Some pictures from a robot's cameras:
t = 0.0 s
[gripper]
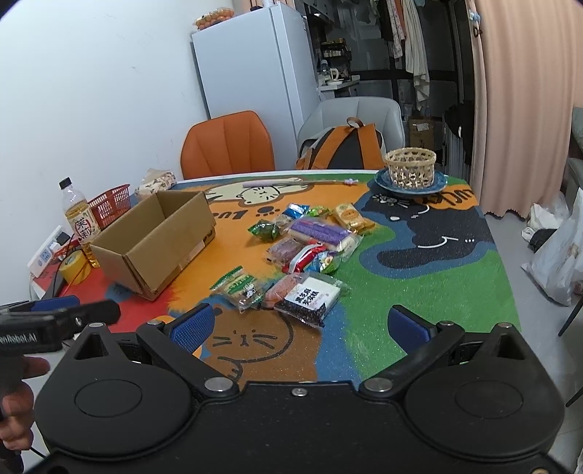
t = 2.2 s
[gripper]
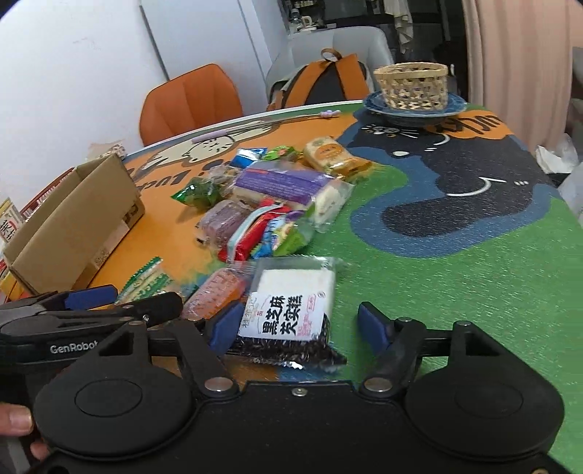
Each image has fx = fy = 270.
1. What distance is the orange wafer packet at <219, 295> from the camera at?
17.9 centimeters
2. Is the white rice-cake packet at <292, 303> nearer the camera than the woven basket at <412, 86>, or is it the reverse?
The white rice-cake packet
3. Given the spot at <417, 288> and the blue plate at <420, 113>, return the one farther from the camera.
The blue plate at <420, 113>
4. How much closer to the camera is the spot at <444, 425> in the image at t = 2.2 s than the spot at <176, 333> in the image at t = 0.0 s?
5.5 centimeters
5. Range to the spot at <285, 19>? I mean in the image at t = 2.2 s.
118.0 centimeters
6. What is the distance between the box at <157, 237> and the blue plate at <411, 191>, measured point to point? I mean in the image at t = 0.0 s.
47.0 centimeters
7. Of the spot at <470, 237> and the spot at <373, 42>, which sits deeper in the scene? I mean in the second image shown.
The spot at <373, 42>
